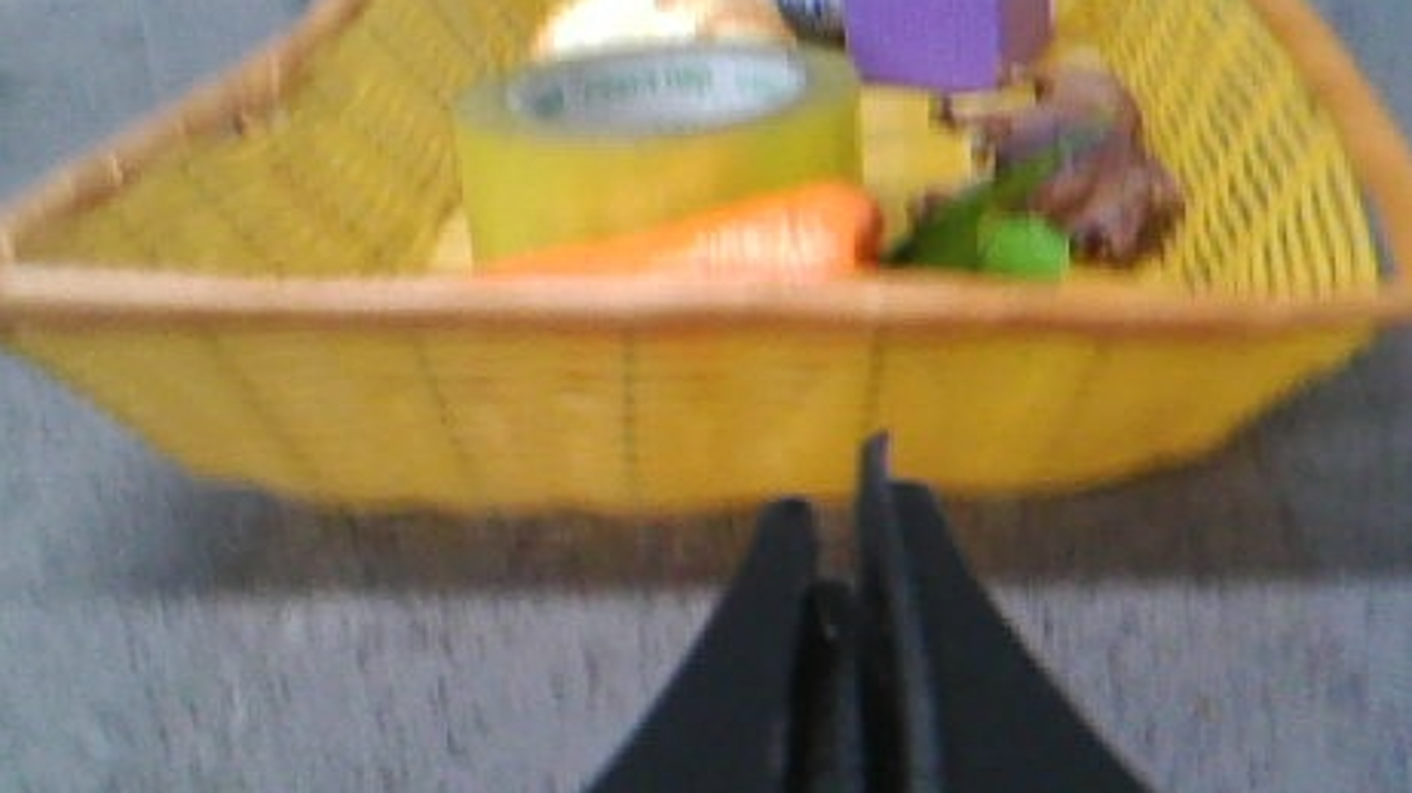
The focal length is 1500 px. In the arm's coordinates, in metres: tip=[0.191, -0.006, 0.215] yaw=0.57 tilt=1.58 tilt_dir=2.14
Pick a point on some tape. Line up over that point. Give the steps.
Tape: at (629, 139)
Spot straight below the gripper: below the picture
Error right in the picture ≈ -0.056 m
Error up in the picture ≈ 0.251 m
Picture right, in the arm's axes = (cos(yaw), sin(yaw)) = (cos(0.57), sin(0.57)) = (0.842, 0.540)
Picture up, in the arm's axes = (-sin(yaw), cos(yaw)) = (-0.540, 0.842)
Move = error right * picture right + error up * picture up = -0.056 * (0.842, 0.540) + 0.251 * (-0.540, 0.842) = (-0.183, 0.181) m
Target = tip + move = (0.191, -0.006) + (-0.183, 0.181) = (0.008, 0.175) m
Length of the move = sqrt((-0.183)^2 + 0.181^2) = 0.257 m
Lined up to begin with (within 0.02 m)? 0.257 >= 0.02, so no
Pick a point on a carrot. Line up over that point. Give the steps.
Carrot: at (813, 231)
Spot straight below the gripper: below the picture
Error right in the picture ≈ -0.011 m
Error up in the picture ≈ 0.218 m
Picture right, in the arm's axes = (cos(yaw), sin(yaw)) = (cos(0.57), sin(0.57)) = (0.842, 0.540)
Picture up, in the arm's axes = (-sin(yaw), cos(yaw)) = (-0.540, 0.842)
Move = error right * picture right + error up * picture up = -0.011 * (0.842, 0.540) + 0.218 * (-0.540, 0.842) = (-0.127, 0.178) m
Target = tip + move = (0.191, -0.006) + (-0.127, 0.178) = (0.064, 0.172) m
Length of the move = sqrt((-0.127)^2 + 0.178^2) = 0.219 m
Lined up to begin with (within 0.02 m)? 0.219 >= 0.02, so no
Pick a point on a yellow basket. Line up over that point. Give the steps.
Yellow basket: at (356, 402)
Spot straight below the gripper: below the picture
Error right in the picture ≈ -0.101 m
Error up in the picture ≈ 0.167 m
Picture right, in the arm's axes = (cos(yaw), sin(yaw)) = (cos(0.57), sin(0.57)) = (0.842, 0.540)
Picture up, in the arm's axes = (-sin(yaw), cos(yaw)) = (-0.540, 0.842)
Move = error right * picture right + error up * picture up = -0.101 * (0.842, 0.540) + 0.167 * (-0.540, 0.842) = (-0.175, 0.086) m
Target = tip + move = (0.191, -0.006) + (-0.175, 0.086) = (0.016, 0.080) m
Length of the move = sqrt((-0.175)^2 + 0.086^2) = 0.195 m
Lined up to begin with (within 0.02 m)? 0.195 >= 0.02, so no
